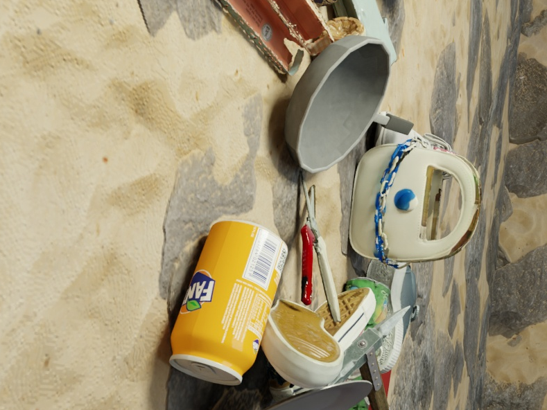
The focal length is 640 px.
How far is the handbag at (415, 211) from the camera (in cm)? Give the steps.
Edges: (351, 204), (480, 204)
Real span parallel to the image plane ≈ 19.8 cm
Apparent span = 480 - 351 = 129 px
Depth = focal length * real span / apparent span = 640 * 19.8 / 129 = 98.2 cm
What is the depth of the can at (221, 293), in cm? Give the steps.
Edges: (251, 222), (203, 380)
Real span parallel to the image plane ≈ 15.5 cm
Apparent span = sqrt((251 - 203)^2 + (380 - 222)^2) = 165 px
Depth = focal length * real span / apparent span = 640 * 15.5 / 165 = 60.1 cm
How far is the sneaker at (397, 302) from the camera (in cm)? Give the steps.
Edges: (375, 261), (388, 371)
Real span parallel to the image plane ≈ 18.6 cm
Apparent span = sqrt((388 - 375)^2 + (371 - 261)^2) = 111 px
Depth = focal length * real span / apparent span = 640 * 18.6 / 111 = 107.2 cm
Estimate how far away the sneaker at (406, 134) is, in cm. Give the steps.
Edges: (375, 139), (452, 150)
Real span parallel to the image plane ≈ 13.8 cm
Apparent span = sqrt((452 - 375)^2 + (150 - 139)^2) = 78 px
Depth = focal length * real span / apparent span = 640 * 13.8 / 78 = 113.2 cm
